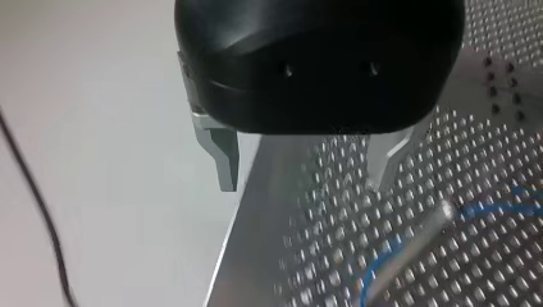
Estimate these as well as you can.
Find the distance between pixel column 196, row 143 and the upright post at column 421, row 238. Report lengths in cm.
Estimated: 24.9 centimetres.

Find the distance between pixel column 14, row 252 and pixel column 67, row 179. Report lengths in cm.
Estimated: 7.0 centimetres.

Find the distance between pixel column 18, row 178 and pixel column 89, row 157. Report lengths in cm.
Estimated: 6.2 centimetres.

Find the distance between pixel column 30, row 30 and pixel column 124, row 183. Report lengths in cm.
Estimated: 24.7 centimetres.

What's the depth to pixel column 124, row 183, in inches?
13.6 inches, roughly.

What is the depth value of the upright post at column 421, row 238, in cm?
The upright post at column 421, row 238 sits about 20.1 centimetres away.

